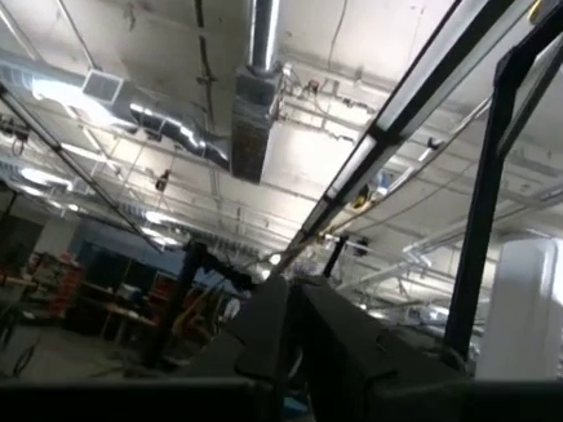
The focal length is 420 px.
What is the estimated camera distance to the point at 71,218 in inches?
180.45

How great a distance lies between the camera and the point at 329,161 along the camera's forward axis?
3.63 meters

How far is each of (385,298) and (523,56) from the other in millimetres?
4467

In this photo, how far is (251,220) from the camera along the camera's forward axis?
16.986 ft

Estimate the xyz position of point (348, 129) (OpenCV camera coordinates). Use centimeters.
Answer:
(48.6, -60.0, 314.3)

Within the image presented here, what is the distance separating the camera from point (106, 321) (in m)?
4.34

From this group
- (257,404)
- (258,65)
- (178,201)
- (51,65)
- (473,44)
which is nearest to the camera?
(257,404)

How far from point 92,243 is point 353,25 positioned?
11.838 ft

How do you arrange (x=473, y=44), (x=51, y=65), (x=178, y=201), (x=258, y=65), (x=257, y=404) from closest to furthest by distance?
(x=257, y=404) → (x=473, y=44) → (x=258, y=65) → (x=51, y=65) → (x=178, y=201)

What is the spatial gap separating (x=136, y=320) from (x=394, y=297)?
9.872 ft

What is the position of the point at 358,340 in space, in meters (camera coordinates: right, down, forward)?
(0.013, 0.022, 0.070)

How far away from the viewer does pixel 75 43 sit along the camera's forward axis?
3.11 meters

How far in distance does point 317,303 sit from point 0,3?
379.4 centimetres

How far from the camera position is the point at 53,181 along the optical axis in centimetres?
453.5

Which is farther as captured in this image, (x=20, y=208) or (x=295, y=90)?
(x=20, y=208)

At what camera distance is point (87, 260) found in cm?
445.0

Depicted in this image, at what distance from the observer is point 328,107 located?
301.2 centimetres

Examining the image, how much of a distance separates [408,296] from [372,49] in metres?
3.36

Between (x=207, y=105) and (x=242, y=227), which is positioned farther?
(x=242, y=227)

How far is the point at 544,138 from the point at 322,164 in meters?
1.61

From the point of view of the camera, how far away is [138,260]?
4.63 meters

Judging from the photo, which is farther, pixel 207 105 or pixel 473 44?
pixel 207 105

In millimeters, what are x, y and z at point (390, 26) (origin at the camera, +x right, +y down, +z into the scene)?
(581, -989, 2294)
